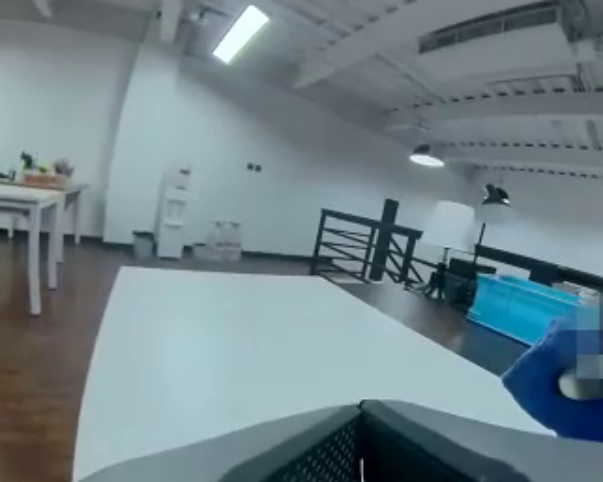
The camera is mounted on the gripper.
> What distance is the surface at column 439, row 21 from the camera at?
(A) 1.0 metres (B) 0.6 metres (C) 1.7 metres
(C)
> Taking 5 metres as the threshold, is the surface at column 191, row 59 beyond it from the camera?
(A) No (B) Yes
(A)
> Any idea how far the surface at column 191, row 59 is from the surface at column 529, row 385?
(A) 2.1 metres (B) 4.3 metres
(B)
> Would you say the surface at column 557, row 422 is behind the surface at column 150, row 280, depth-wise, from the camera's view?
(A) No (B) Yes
(A)
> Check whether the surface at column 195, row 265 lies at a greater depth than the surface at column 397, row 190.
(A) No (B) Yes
(A)
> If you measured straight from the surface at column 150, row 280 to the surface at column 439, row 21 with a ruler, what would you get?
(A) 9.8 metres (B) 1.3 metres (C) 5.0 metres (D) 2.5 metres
(D)
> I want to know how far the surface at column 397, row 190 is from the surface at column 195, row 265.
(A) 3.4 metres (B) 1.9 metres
(A)
